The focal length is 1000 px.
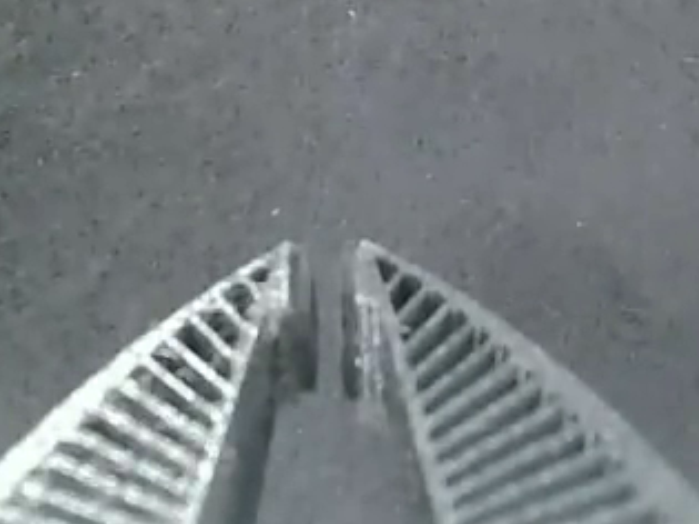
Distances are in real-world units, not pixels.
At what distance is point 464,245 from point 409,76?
0.034m

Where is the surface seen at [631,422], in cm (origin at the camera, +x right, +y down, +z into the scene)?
(5.0, 2.8, 18.0)

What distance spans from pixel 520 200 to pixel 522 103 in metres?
0.020

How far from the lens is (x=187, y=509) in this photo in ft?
0.315

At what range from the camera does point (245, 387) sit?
0.365 ft

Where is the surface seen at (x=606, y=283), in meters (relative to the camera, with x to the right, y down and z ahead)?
(0.047, 0.004, 0.186)

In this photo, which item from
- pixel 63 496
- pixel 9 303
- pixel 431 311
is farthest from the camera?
pixel 9 303

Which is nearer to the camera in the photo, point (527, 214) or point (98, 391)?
point (98, 391)

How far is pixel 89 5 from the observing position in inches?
7.37

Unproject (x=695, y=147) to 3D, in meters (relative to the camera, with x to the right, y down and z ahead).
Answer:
(0.068, -0.022, 0.194)

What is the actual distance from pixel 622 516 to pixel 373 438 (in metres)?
0.087

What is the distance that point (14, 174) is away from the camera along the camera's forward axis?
0.586ft

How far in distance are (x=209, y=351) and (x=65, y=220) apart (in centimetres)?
7.2

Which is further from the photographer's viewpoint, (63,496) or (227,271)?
(227,271)

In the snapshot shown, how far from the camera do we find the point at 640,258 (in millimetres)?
187

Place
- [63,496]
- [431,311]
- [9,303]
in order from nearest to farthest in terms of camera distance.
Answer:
1. [63,496]
2. [431,311]
3. [9,303]

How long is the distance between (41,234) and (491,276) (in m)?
0.080

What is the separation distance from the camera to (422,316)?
0.122 m

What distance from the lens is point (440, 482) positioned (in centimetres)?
9.6

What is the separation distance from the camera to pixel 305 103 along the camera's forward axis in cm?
18.7

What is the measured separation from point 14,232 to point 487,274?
83 millimetres

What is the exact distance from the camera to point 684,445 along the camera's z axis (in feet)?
0.592
